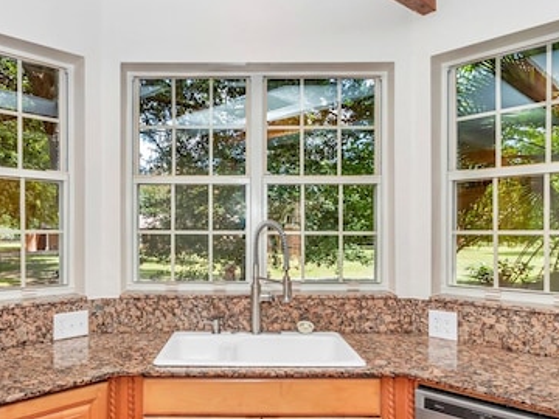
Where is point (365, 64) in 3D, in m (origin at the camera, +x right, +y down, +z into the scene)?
(0.42, -0.72, 2.28)

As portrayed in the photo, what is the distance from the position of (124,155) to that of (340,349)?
1.42 m

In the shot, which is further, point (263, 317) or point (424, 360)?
point (263, 317)

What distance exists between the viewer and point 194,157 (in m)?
2.32

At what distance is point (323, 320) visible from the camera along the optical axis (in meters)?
2.15

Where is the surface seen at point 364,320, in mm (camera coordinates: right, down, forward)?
(404, 542, 2168)

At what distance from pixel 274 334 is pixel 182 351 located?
1.41ft

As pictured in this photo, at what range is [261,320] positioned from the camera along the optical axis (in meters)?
2.13

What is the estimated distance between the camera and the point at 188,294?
2.16 metres

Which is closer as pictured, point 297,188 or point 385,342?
point 385,342

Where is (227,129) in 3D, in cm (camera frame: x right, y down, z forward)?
(-28, -42, 234)

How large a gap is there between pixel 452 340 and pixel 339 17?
1.62 meters

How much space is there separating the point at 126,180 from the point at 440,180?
1.59 metres

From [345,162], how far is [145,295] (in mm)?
1232

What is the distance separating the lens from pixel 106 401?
58.7 inches

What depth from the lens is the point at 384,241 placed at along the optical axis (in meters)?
2.34

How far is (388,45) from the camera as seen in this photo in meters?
2.27

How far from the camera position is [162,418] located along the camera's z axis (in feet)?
4.99

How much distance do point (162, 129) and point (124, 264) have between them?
73 centimetres

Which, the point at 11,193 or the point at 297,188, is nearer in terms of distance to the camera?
the point at 11,193

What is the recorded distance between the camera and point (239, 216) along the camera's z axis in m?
2.32
